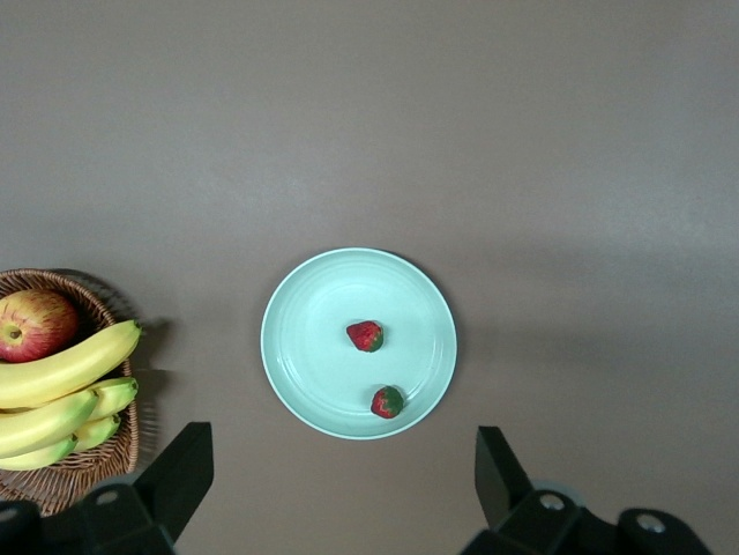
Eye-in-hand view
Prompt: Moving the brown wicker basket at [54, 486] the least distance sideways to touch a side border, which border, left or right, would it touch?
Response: left

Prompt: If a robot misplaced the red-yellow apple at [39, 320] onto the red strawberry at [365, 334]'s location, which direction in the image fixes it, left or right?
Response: left

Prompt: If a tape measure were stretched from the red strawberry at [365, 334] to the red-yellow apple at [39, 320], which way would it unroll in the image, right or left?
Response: left

